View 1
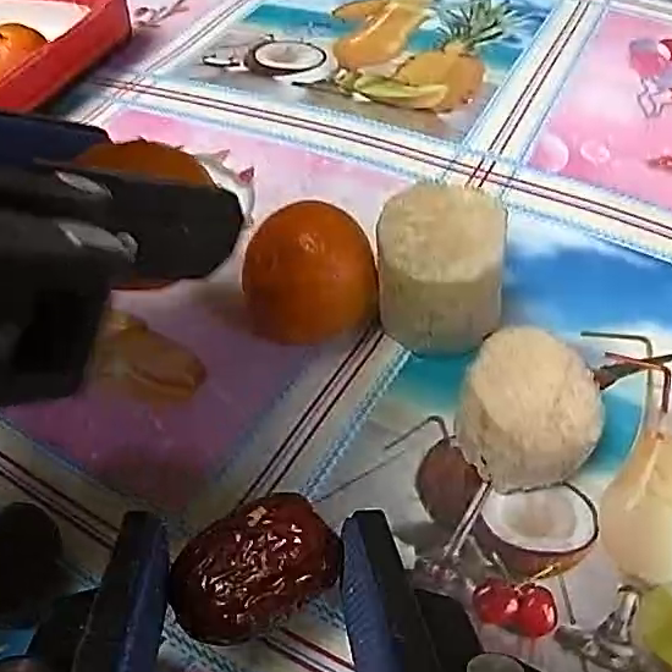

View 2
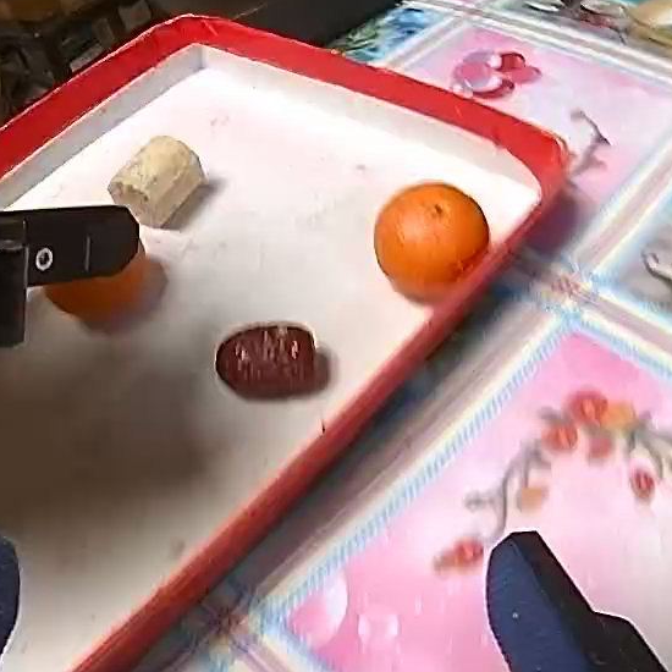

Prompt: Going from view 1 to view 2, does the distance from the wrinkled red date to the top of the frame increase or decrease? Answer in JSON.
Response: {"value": "decrease"}

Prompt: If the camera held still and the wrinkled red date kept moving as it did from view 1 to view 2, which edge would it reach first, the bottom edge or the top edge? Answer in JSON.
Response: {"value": "the top edge"}

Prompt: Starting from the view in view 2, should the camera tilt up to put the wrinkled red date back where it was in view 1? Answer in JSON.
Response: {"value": "yes"}

